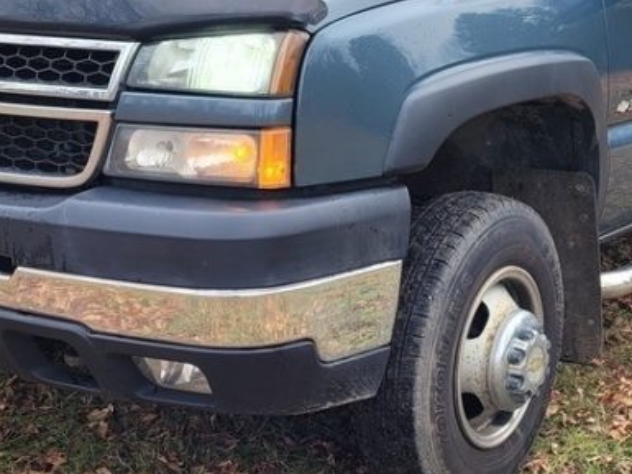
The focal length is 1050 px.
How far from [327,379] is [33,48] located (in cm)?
97

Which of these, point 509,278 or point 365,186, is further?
point 509,278

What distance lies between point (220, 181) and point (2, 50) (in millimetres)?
617

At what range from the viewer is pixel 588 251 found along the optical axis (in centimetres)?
310

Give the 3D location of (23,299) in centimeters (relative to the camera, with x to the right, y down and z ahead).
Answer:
(-61, 13, 230)

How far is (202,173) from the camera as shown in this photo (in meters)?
2.19

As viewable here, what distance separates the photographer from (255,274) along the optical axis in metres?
2.13

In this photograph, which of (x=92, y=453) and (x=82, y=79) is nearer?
(x=82, y=79)

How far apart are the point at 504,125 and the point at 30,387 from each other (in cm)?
180

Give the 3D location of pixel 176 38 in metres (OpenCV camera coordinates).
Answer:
(-0.29, -0.42, 2.21)

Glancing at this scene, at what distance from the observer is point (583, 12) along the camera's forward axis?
116 inches

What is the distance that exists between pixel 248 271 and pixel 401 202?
0.42 m

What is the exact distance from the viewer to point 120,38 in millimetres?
2229

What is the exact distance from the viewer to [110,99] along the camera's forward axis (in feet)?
7.31

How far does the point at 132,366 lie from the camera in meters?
2.33

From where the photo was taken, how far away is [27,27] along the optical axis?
7.56 ft

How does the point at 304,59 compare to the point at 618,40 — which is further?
the point at 618,40

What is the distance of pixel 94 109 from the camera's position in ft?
7.39

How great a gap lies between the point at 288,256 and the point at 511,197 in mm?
1140

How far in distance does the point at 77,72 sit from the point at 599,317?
173cm

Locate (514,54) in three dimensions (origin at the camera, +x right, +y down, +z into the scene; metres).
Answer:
(0.51, -0.47, 2.66)
